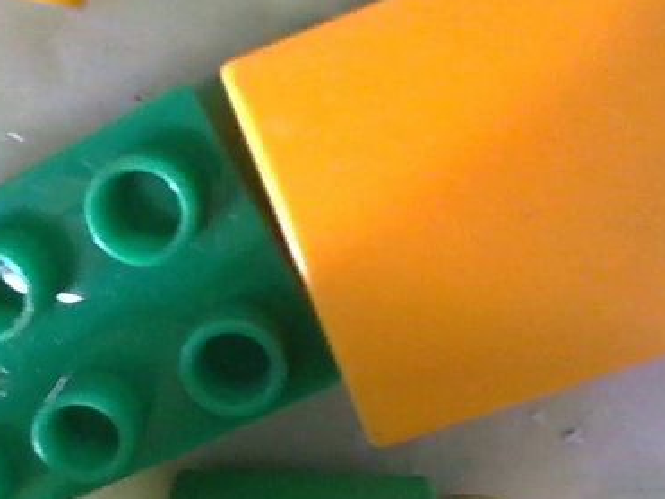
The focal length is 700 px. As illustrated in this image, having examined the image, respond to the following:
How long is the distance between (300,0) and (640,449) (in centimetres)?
7.0

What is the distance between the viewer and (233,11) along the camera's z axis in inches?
3.00

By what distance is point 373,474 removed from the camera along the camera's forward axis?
0.300ft

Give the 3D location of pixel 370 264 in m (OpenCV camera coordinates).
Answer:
(0.003, 0.001, 0.051)

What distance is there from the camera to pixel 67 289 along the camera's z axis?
65 millimetres

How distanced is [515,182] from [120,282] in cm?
3.7

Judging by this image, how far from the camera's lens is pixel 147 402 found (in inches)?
2.70

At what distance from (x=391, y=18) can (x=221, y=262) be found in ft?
0.09

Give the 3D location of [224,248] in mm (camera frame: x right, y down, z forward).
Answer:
(-10, 0, 64)

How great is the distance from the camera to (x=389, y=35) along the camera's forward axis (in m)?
0.05

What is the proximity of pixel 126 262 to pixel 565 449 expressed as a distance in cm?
6.2

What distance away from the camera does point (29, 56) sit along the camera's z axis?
77mm

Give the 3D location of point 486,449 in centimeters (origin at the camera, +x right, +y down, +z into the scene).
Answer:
(2.0, 2.6, 9.1)

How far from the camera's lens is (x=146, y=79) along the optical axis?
0.08m

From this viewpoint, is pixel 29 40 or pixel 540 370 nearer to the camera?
pixel 540 370

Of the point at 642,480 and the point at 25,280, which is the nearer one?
the point at 25,280

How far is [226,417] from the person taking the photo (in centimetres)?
6.9

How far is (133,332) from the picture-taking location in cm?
6.7

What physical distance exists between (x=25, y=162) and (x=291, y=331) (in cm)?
3.9

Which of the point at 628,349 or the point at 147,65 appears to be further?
the point at 147,65

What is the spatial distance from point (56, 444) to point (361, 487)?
3.7cm
